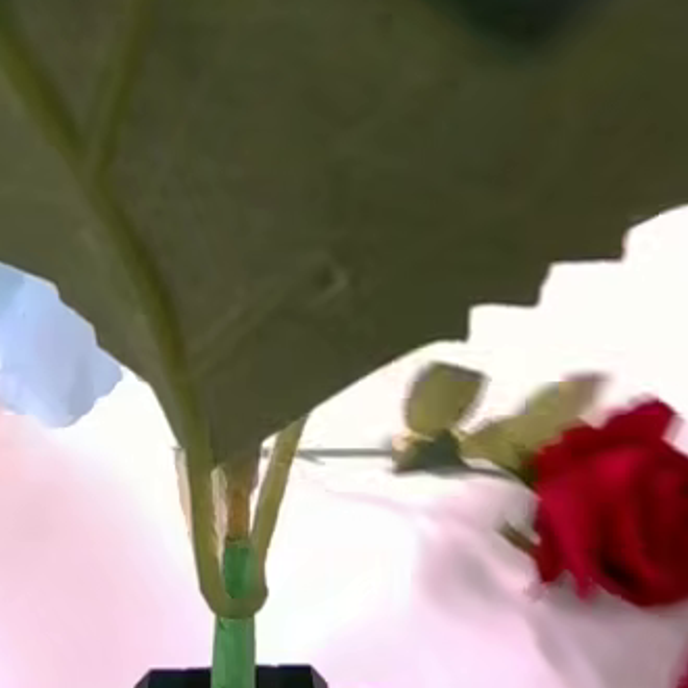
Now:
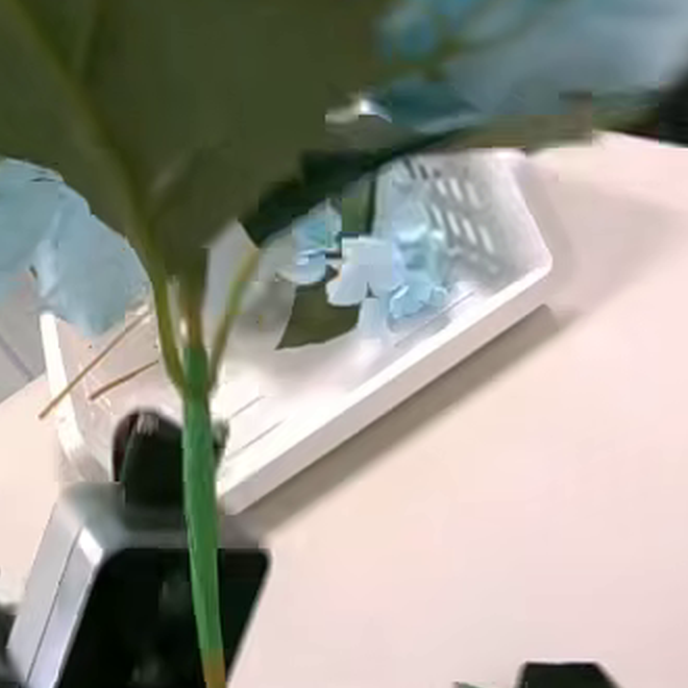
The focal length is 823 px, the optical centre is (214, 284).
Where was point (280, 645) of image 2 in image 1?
[54, 447]
